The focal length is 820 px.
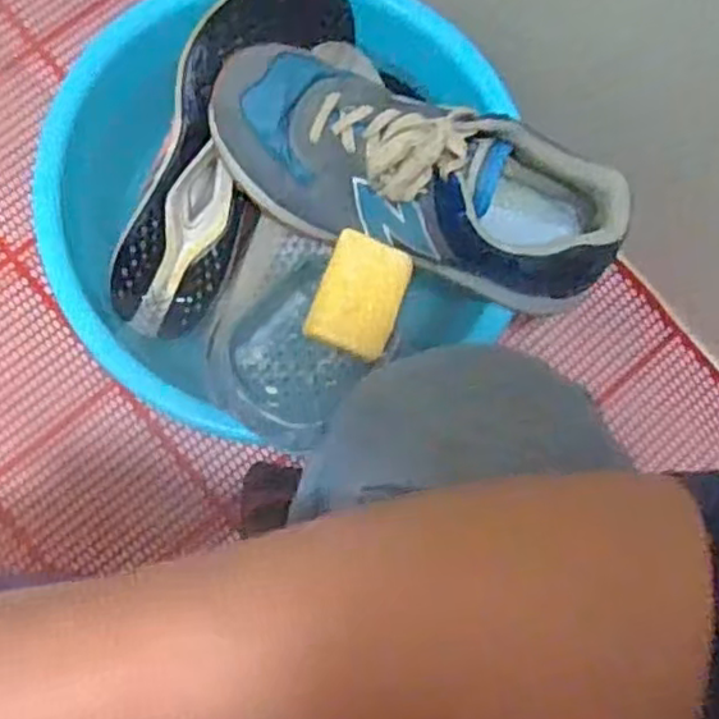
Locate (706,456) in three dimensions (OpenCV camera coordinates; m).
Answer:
(0.305, 0.086, 0.737)

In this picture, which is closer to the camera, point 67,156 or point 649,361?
point 67,156

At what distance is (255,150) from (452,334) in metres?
0.212

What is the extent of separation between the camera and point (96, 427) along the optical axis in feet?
2.208

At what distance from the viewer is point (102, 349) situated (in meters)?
0.531

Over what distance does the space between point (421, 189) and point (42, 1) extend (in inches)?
18.21

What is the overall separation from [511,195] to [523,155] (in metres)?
0.042

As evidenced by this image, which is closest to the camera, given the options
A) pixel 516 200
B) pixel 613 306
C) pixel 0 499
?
pixel 516 200

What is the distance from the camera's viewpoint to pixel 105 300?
579 millimetres

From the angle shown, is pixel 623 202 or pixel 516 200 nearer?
pixel 623 202

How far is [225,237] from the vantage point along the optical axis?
584 mm

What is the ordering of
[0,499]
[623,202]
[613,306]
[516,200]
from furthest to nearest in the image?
[613,306] > [0,499] > [516,200] > [623,202]

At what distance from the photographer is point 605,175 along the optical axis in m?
0.487

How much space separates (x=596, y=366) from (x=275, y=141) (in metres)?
0.378

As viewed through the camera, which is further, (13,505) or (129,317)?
(13,505)

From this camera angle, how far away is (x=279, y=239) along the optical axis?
582 millimetres

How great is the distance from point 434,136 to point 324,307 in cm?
12.5

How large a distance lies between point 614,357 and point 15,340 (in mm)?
521

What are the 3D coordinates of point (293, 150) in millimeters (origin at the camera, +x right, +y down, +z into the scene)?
(-41, -129, 510)

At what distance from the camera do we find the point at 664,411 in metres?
0.747

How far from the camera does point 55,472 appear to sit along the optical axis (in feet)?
2.167

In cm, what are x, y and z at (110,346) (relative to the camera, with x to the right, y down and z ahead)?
(-16.5, -0.9, 53.3)

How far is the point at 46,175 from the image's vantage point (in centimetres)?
54.7
